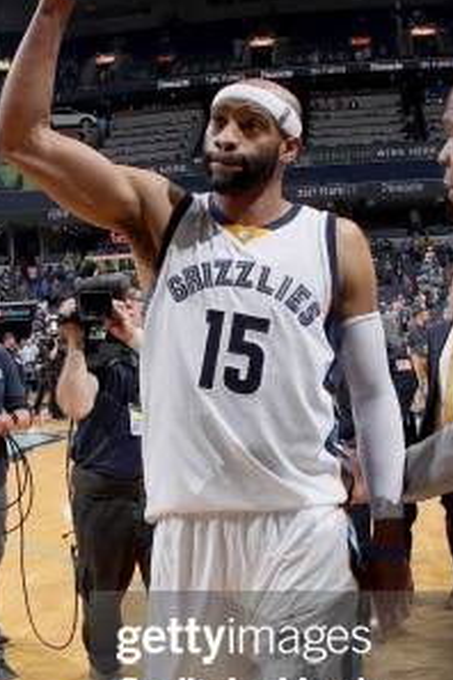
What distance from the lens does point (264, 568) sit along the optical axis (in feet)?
9.21

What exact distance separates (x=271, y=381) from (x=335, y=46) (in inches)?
1572

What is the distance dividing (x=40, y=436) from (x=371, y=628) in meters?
15.7

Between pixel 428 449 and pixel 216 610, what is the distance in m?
0.68

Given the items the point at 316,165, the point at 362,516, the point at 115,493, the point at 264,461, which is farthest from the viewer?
the point at 316,165

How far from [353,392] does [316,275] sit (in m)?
0.34

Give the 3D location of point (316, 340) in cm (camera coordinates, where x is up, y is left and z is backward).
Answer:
(0, -22, -284)

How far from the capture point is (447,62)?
38.6m

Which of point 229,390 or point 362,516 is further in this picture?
point 362,516

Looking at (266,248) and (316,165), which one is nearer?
(266,248)

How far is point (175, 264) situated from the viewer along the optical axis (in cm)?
290

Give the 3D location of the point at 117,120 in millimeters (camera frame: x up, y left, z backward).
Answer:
(7691, 3832, -41288)

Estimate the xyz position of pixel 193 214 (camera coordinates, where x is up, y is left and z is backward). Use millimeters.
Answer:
(316, 84, -2954)

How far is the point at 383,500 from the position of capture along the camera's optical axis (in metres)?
2.88

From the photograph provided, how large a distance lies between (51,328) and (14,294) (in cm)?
951

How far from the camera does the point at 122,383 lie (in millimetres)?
5512

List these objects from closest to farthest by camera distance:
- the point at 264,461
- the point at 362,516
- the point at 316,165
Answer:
the point at 264,461, the point at 362,516, the point at 316,165

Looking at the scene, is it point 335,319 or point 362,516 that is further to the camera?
point 362,516

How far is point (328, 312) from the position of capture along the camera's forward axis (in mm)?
2876

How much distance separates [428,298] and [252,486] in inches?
1012

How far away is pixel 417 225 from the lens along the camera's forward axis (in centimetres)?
3821

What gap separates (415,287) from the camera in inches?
1189

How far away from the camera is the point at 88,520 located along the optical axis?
5.52 metres
